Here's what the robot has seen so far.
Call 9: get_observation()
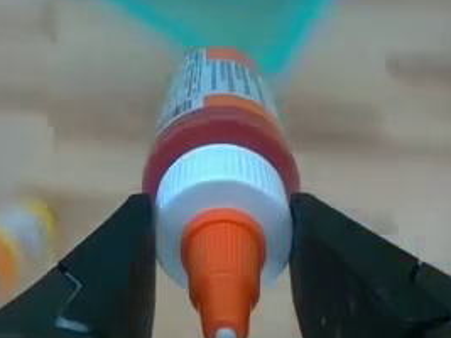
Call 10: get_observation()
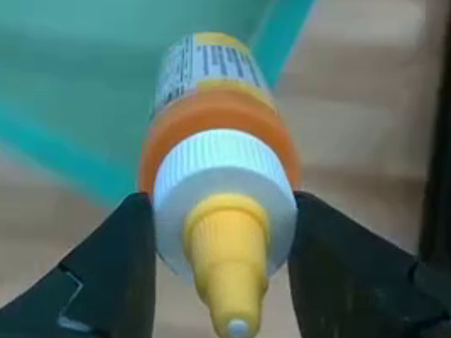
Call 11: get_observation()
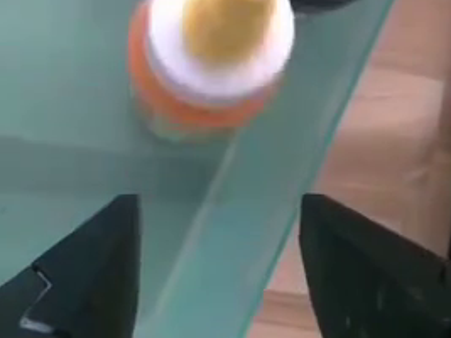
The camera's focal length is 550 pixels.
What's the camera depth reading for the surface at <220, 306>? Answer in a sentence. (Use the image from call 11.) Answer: From where the picture was taken, the surface at <220, 306> is about 21.0 cm away.
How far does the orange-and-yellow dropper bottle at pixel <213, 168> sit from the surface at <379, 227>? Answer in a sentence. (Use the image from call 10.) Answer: The straight-line distance between the surface at <379, 227> and the orange-and-yellow dropper bottle at pixel <213, 168> is 20.9 cm.
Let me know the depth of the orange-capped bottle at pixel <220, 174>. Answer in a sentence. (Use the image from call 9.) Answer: The range from the camera to the orange-capped bottle at pixel <220, 174> is 10.0 cm.
